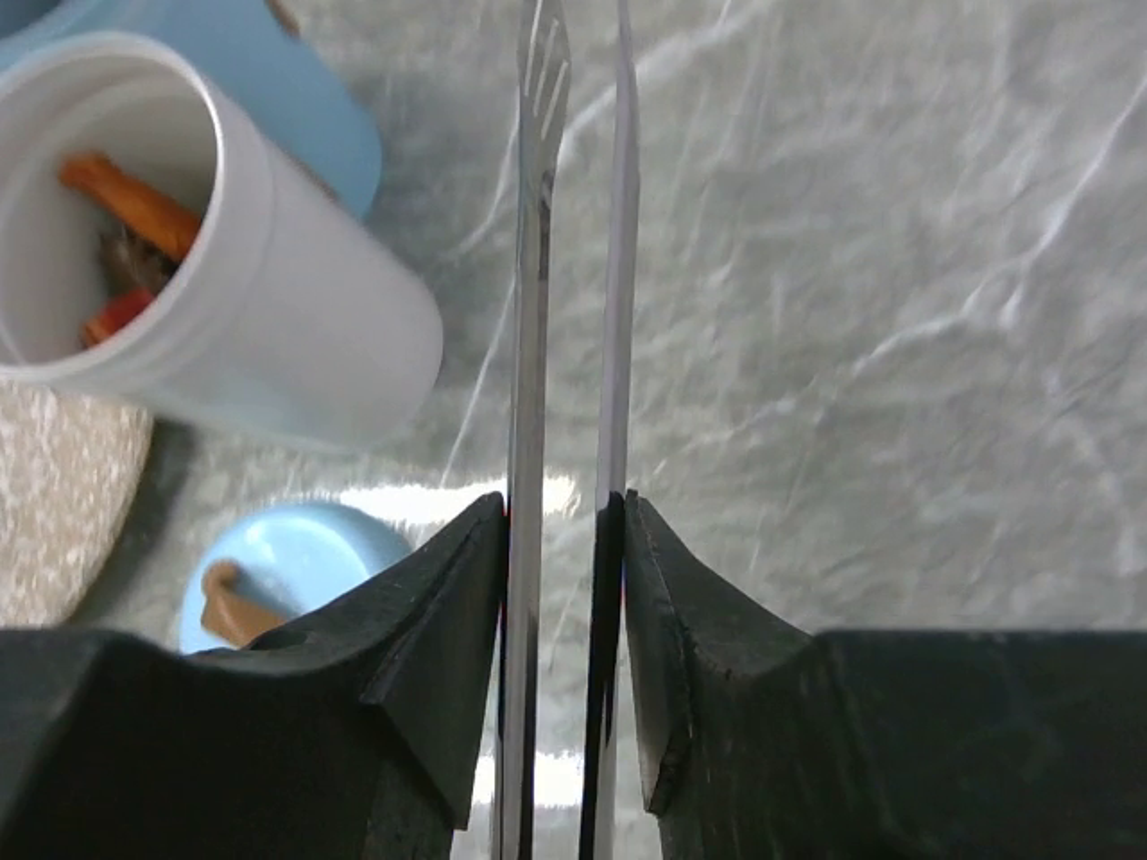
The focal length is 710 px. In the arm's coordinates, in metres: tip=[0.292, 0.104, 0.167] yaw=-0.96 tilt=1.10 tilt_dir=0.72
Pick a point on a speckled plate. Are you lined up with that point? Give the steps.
Speckled plate: at (74, 452)
Spot straight below the gripper: (656, 546)
Gap right in the picture ≈ -0.293 m
Gap up in the picture ≈ 0.049 m
Picture right, in the arm's axes = (cos(yaw), sin(yaw)) = (cos(-0.96), sin(-0.96)) = (0.574, -0.819)
Picture up, in the arm's axes = (-sin(yaw), cos(yaw)) = (0.819, 0.574)
Move = gap right × picture right + gap up × picture up = -0.293 × (0.574, -0.819) + 0.049 × (0.819, 0.574) = (-0.128, 0.268) m
New position = tip + move = (0.292, 0.104) + (-0.128, 0.268) = (0.164, 0.372) m
Distance to move = √((-0.128)² + 0.268²) = 0.297 m
Lined up (within 0.02 m)? 0.297 ≥ 0.02, so no
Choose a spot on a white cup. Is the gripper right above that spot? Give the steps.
White cup: at (289, 332)
Spot straight below the gripper: (656, 546)
Gap right in the picture ≈ -0.107 m
Gap up in the picture ≈ 0.067 m
Picture right, in the arm's axes = (cos(yaw), sin(yaw)) = (cos(-0.96), sin(-0.96)) = (0.574, -0.819)
Picture up, in the arm's axes = (-sin(yaw), cos(yaw)) = (0.819, 0.574)
Move = gap right × picture right + gap up × picture up = -0.107 × (0.574, -0.819) + 0.067 × (0.819, 0.574) = (-0.007, 0.126) m
New position = tip + move = (0.292, 0.104) + (-0.007, 0.126) = (0.285, 0.230) m
Distance to move = √((-0.007)² + 0.126²) = 0.126 m
Lined up (within 0.02 m)? 0.126 ≥ 0.02, so no
